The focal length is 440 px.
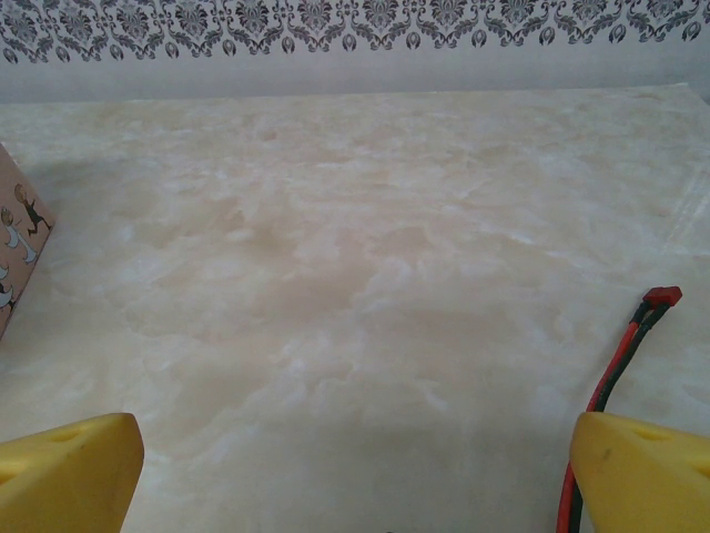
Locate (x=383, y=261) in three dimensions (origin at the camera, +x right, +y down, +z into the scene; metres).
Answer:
(0.016, -0.006, 0.256)

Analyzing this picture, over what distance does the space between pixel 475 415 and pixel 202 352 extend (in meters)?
0.134

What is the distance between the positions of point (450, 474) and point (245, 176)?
0.254 metres

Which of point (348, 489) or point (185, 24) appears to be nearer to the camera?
point (348, 489)

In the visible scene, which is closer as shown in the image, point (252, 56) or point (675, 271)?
point (675, 271)

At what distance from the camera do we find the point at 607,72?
1.325 feet

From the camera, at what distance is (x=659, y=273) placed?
0.235 meters

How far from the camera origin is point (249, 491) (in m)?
0.170

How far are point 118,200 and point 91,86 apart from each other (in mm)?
232

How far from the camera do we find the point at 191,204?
310mm

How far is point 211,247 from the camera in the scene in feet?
0.904

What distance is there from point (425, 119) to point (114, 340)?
0.962 ft

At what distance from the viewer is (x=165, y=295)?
0.248 meters

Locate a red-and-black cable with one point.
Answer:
[610, 372]

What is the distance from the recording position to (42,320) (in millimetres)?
241

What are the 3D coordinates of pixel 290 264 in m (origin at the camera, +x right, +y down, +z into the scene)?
(-0.039, -0.004, 0.259)

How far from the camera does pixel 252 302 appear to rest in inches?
9.45

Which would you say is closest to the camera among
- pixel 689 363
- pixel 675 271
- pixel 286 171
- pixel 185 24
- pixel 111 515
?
pixel 111 515
